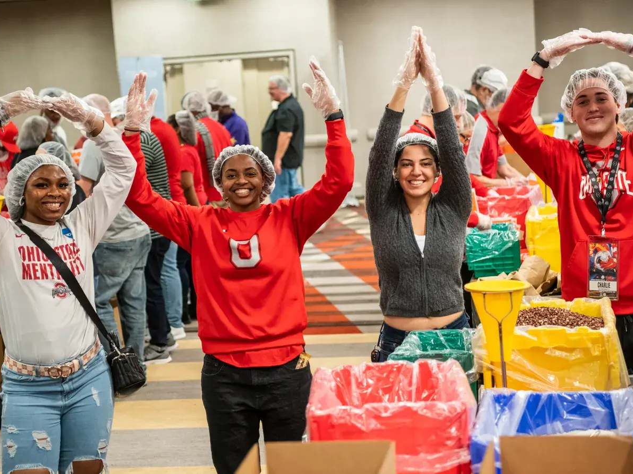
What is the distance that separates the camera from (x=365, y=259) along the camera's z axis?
357 inches

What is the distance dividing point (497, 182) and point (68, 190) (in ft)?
11.0

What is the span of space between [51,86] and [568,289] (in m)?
12.5

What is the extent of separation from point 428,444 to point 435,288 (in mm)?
1219

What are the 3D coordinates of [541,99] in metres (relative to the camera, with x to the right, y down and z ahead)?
(3.84, -2.36, 14.13)

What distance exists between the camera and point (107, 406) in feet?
9.22

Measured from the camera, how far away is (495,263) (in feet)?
15.8

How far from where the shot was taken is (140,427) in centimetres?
463

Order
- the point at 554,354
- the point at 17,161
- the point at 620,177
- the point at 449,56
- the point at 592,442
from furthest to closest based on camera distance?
the point at 449,56 > the point at 17,161 > the point at 620,177 > the point at 554,354 > the point at 592,442

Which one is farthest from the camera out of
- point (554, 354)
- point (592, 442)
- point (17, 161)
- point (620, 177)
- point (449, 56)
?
point (449, 56)

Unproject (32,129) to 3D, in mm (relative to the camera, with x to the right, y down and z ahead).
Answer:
(-1809, -683, 5184)

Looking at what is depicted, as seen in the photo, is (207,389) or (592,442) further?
(207,389)

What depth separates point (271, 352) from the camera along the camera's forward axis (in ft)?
8.71

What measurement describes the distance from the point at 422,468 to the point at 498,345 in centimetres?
68

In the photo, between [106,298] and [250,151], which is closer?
[250,151]

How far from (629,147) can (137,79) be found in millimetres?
1737

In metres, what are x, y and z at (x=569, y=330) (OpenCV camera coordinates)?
(0.71, 0.26, 2.32)

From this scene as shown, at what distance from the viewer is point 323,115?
282cm

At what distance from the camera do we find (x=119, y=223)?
5054 millimetres

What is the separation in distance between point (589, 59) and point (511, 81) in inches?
53.1

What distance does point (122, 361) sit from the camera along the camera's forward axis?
2.91 m

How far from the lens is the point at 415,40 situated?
2665 millimetres

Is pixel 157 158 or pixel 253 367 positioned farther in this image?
pixel 157 158
